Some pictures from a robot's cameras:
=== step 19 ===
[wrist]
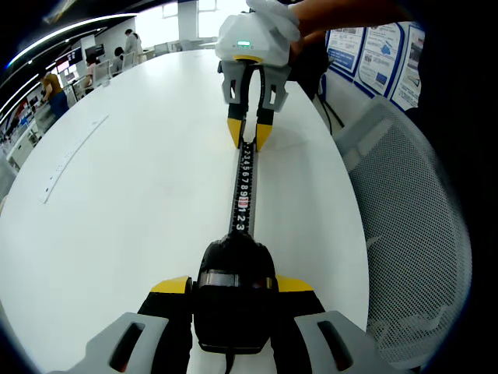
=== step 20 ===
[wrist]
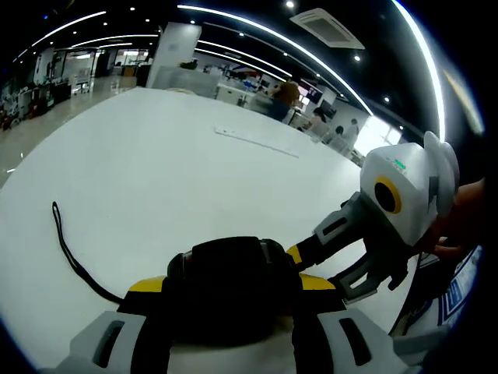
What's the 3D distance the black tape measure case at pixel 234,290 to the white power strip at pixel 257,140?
463 millimetres
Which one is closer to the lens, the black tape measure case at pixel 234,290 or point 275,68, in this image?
the black tape measure case at pixel 234,290
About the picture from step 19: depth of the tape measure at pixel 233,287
73 millimetres
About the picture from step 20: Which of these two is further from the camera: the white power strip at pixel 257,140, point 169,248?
the white power strip at pixel 257,140
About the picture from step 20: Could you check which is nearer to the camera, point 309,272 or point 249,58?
point 309,272
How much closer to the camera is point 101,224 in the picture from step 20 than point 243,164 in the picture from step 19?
87 millimetres
